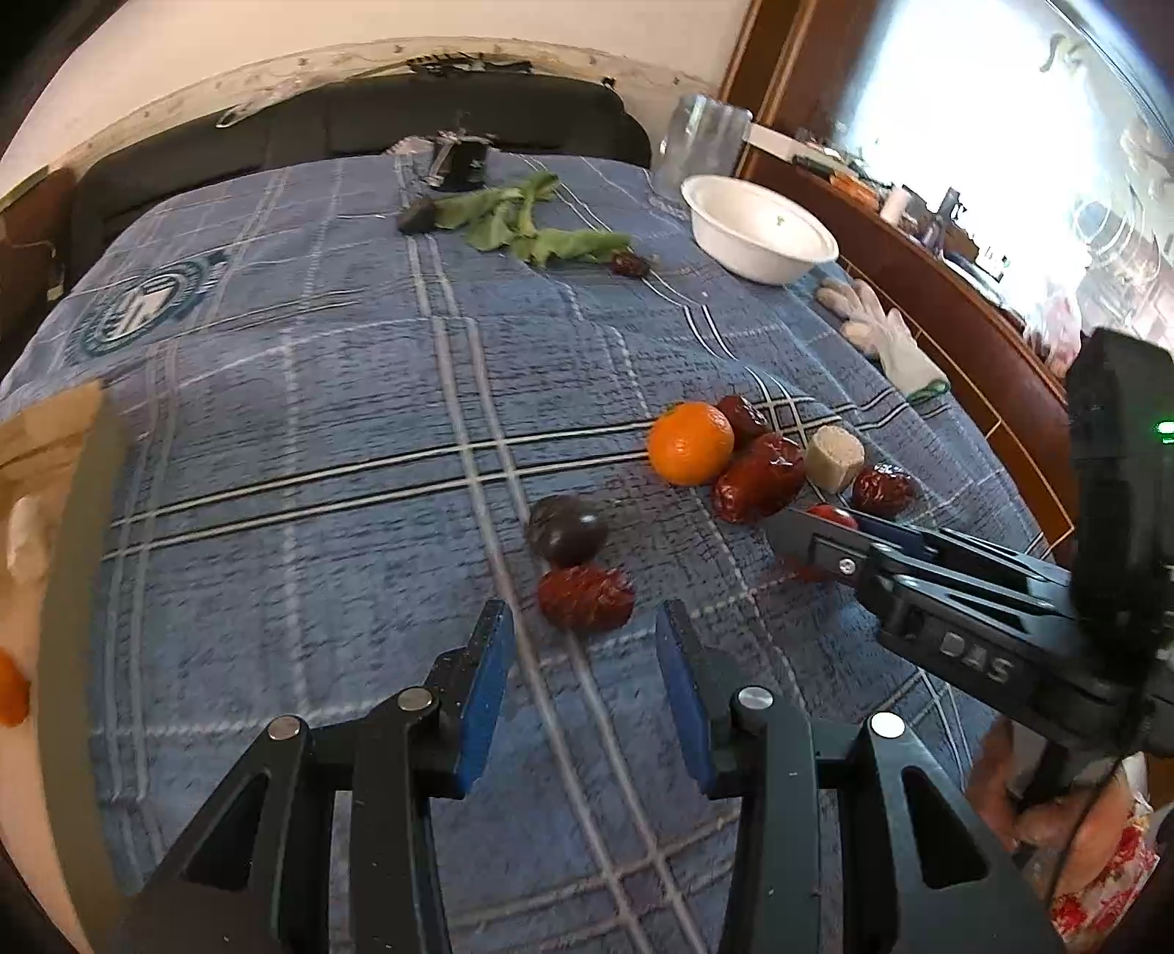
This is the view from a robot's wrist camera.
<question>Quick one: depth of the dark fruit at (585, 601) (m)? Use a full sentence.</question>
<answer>Measured from the camera, the dark fruit at (585, 601) is 0.129 m away.</answer>
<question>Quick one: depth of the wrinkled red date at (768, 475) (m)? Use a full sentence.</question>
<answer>Measured from the camera, the wrinkled red date at (768, 475) is 0.165 m away.</answer>
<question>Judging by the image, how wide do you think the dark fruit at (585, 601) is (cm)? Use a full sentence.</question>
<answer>The dark fruit at (585, 601) is approximately 2.9 cm in width.</answer>
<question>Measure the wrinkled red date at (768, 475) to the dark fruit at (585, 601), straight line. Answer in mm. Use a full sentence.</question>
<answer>The real-world distance between the wrinkled red date at (768, 475) and the dark fruit at (585, 601) is approximately 88 mm.</answer>
